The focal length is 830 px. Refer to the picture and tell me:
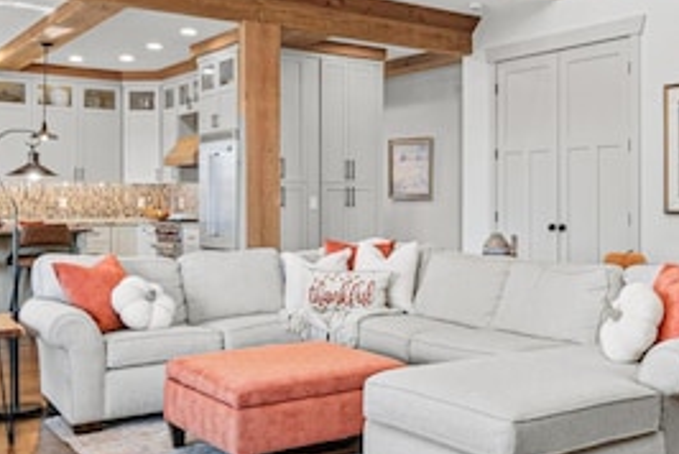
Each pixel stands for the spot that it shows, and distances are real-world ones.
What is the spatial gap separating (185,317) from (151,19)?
3.95 m

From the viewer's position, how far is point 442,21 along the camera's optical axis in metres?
7.61

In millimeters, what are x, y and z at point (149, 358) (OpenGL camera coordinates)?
(-954, -683, -4581)

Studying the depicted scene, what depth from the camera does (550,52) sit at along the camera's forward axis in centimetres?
691

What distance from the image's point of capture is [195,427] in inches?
149

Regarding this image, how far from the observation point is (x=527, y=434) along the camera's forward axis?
2.59 meters

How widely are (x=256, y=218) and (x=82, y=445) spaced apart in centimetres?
276

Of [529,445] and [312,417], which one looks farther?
[312,417]

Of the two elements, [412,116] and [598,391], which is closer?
[598,391]

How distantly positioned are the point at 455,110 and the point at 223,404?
6.41 metres

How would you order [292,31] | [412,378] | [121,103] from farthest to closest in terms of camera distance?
[121,103]
[292,31]
[412,378]

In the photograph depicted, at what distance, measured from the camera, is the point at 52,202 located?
11501mm

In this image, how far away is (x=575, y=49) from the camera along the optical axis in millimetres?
6671

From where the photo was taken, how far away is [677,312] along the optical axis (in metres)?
3.28

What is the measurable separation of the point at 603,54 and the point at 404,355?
3345mm

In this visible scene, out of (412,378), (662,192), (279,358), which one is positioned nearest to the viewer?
(412,378)

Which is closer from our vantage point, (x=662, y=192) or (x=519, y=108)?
(x=662, y=192)

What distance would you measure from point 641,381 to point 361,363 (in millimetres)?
1321

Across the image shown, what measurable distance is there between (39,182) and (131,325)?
728 centimetres

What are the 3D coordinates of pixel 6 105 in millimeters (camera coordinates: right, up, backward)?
(-4022, 1511, -11225)

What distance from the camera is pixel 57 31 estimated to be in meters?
8.39

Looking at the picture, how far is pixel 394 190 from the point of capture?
10.3 meters

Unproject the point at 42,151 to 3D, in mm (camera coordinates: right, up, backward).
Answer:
(-3618, 948, -11250)
